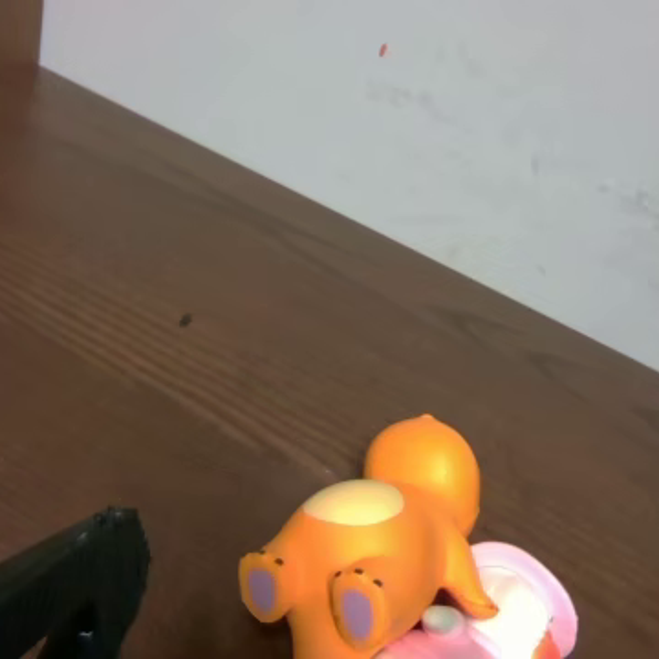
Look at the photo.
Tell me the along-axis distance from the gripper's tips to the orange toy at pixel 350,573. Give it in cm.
7.6 centimetres forward.
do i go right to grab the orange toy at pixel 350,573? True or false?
False.
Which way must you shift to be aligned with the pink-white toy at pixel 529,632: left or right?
Looks like right.
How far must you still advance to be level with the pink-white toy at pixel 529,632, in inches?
Roughly 3.5 inches ahead of the tips.
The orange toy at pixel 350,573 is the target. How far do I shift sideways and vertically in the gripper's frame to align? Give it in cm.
You'd move 2.3 centimetres left and 9.3 centimetres down.
